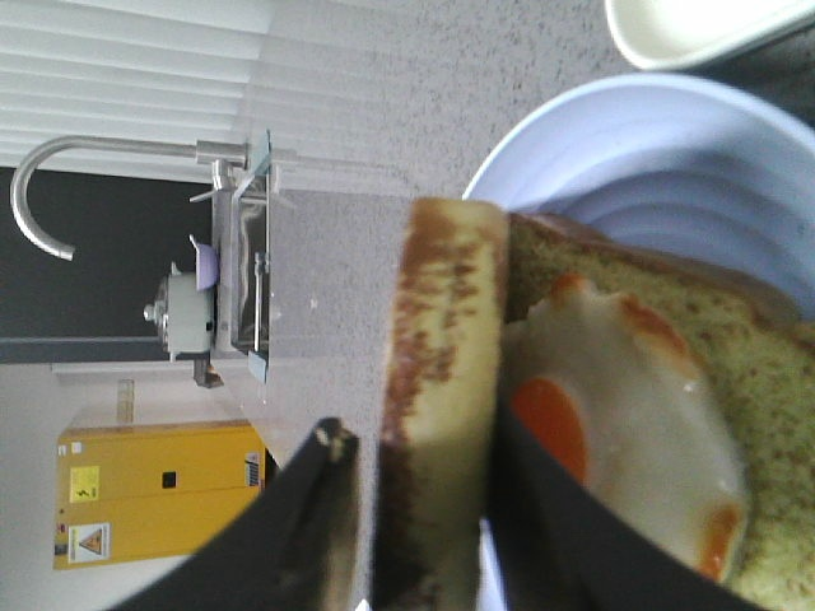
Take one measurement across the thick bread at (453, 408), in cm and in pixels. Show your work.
Physical size ≈ 1.8 cm
Edges: (384, 402), (494, 412)
Size in the image = √((494 - 384)² + (412 - 402)²) = 110 px
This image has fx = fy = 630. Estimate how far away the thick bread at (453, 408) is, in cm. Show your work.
Depth = focal length × physical size / size in the image = 630 × 1.8 / 110 = 10.3 cm
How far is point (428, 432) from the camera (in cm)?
9.7
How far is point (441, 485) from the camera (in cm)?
9.7
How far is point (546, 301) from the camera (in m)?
0.152
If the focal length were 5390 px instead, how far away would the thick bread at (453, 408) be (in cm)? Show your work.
Depth = focal length × physical size / size in the image = 5390 × 1.8 / 110 = 88.2 cm
